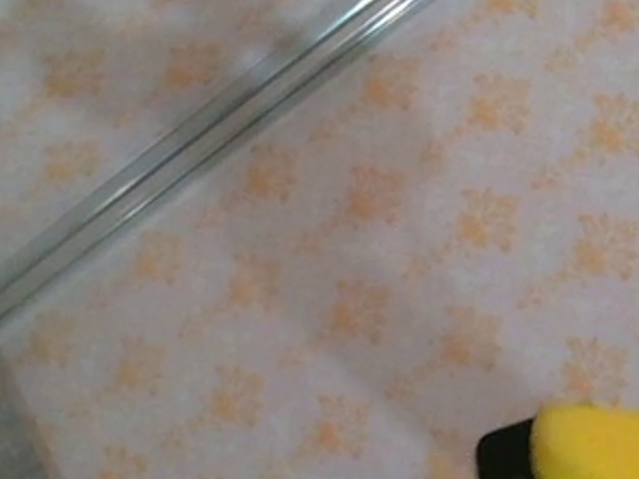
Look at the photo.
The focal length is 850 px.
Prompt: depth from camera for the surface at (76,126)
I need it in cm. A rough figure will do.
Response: 67 centimetres

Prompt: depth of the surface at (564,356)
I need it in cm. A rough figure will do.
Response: 61 centimetres

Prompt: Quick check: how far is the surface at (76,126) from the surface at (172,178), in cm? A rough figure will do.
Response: 10 centimetres

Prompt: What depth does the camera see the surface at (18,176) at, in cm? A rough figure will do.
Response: 69 centimetres

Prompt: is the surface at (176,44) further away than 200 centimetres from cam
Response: no

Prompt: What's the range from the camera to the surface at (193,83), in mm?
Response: 705 millimetres

